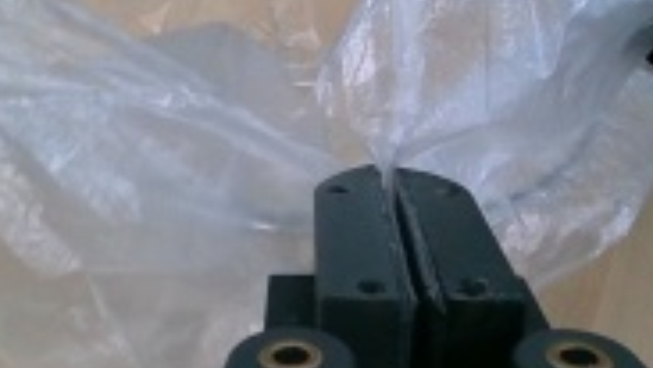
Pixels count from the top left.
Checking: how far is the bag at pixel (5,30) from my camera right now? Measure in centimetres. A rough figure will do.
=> 16
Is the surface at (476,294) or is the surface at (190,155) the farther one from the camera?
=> surface at (190,155)
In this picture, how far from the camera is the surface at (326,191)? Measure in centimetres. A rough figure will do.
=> 11
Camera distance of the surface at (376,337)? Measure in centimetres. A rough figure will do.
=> 8
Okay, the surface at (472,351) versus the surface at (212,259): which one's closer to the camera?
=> surface at (472,351)
